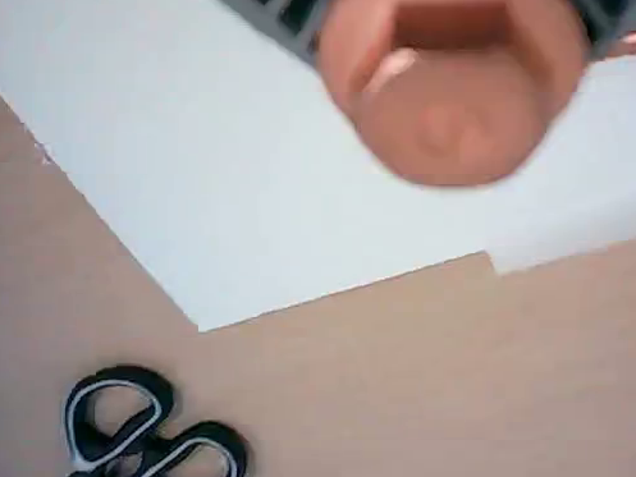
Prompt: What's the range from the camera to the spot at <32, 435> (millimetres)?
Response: 282 mm

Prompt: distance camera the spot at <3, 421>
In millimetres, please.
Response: 281 mm

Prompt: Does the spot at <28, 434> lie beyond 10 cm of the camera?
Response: yes

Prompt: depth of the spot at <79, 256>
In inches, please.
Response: 9.4 in

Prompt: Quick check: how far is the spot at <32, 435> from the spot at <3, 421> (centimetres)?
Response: 1.6 cm

